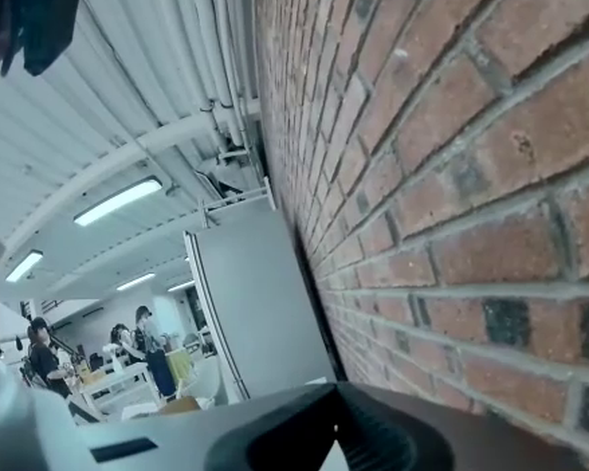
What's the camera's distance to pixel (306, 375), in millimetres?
916 mm

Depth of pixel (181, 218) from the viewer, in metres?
3.714 m

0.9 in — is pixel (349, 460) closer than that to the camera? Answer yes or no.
no

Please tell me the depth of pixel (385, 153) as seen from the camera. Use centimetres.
22.1 cm

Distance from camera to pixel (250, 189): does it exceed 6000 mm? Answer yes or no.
no

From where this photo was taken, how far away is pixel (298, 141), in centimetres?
64.9 cm

